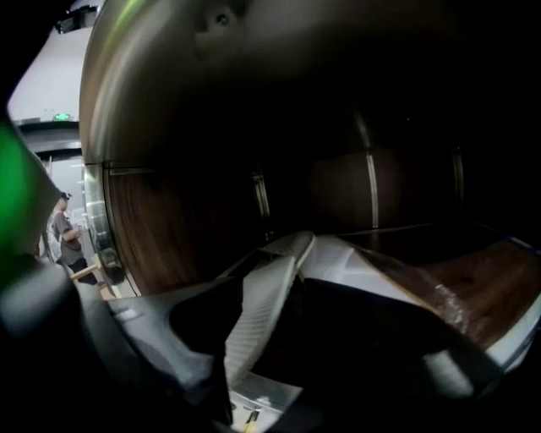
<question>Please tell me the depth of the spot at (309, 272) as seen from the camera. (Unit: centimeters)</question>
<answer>17.3 centimeters</answer>
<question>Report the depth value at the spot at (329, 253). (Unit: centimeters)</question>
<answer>18.1 centimeters</answer>
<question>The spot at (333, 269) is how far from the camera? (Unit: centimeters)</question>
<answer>15.4 centimeters</answer>
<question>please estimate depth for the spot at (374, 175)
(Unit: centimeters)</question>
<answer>29.1 centimeters</answer>
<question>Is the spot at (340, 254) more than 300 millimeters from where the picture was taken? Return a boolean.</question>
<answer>False</answer>
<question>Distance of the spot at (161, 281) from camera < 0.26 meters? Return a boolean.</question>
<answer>True</answer>
